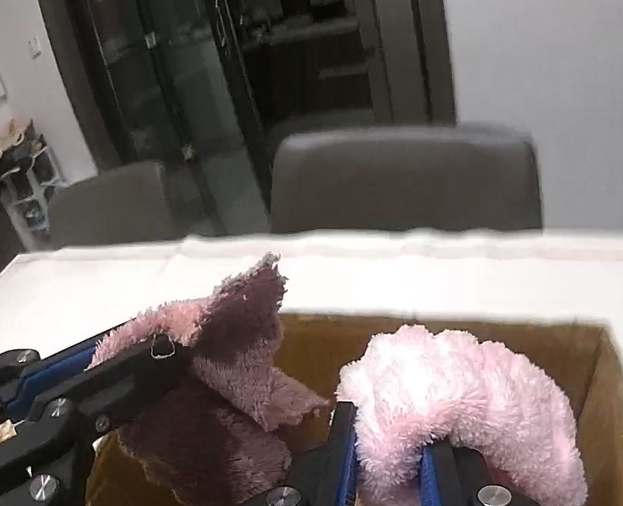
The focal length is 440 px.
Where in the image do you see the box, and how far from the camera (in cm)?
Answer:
<611, 413>, 13.5 cm
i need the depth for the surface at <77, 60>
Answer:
158.5 cm
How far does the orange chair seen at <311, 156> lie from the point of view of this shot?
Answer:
not visible
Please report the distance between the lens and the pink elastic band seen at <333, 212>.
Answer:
no pink elastic band in view
